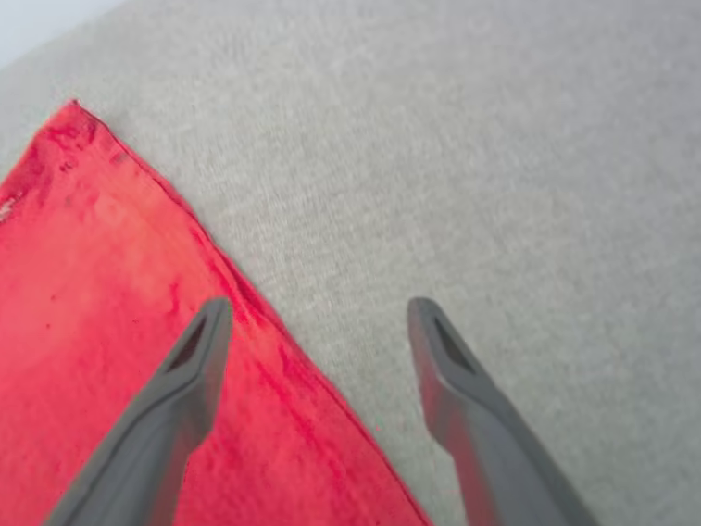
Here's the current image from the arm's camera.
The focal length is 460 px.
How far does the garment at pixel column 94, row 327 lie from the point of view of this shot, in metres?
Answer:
0.216 metres
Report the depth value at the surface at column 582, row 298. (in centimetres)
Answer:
17.6 centimetres
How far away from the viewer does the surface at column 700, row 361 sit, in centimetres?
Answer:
15.9 centimetres
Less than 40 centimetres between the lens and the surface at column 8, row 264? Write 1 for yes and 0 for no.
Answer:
1
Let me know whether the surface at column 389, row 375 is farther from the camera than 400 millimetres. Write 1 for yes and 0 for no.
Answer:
0
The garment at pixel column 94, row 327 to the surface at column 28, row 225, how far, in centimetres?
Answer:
9.7 centimetres
